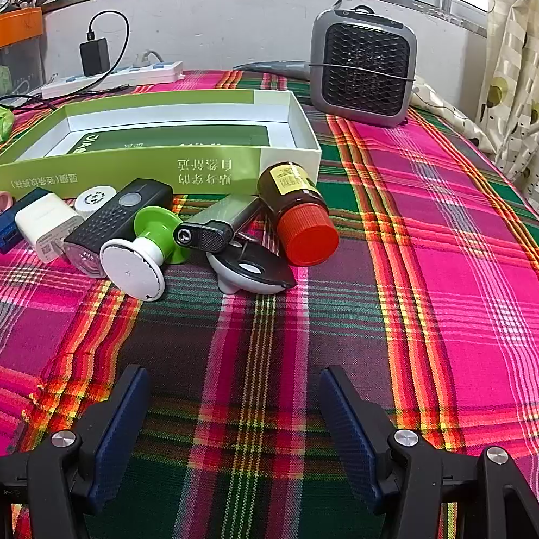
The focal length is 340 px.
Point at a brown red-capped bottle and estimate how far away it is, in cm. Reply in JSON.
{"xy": [307, 233], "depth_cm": 14.9}
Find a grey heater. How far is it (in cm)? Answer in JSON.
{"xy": [362, 74], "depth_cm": 28.2}
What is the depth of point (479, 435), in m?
0.100
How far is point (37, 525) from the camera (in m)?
0.044
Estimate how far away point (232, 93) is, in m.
0.283
